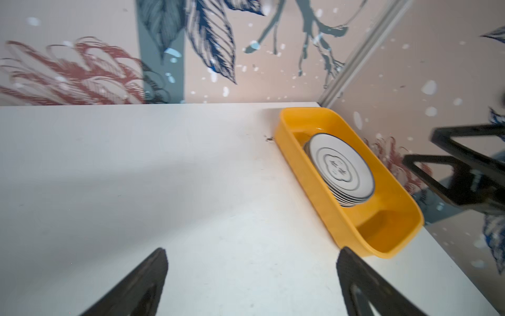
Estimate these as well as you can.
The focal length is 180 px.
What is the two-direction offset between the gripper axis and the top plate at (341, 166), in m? 0.23 metres right, 0.14 metres down
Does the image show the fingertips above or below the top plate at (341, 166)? Below
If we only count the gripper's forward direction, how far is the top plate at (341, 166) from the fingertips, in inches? Around 13 inches
